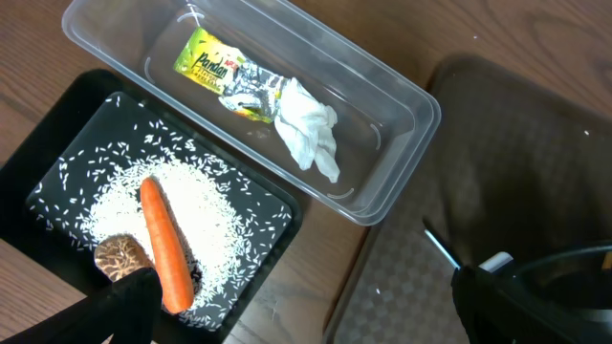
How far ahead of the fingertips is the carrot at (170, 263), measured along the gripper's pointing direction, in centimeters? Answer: 16.8
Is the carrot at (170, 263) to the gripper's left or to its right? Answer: left
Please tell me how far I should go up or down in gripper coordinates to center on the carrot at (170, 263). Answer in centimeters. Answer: 14.7 down
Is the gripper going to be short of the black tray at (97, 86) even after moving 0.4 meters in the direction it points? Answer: no
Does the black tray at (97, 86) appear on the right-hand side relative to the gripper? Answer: no
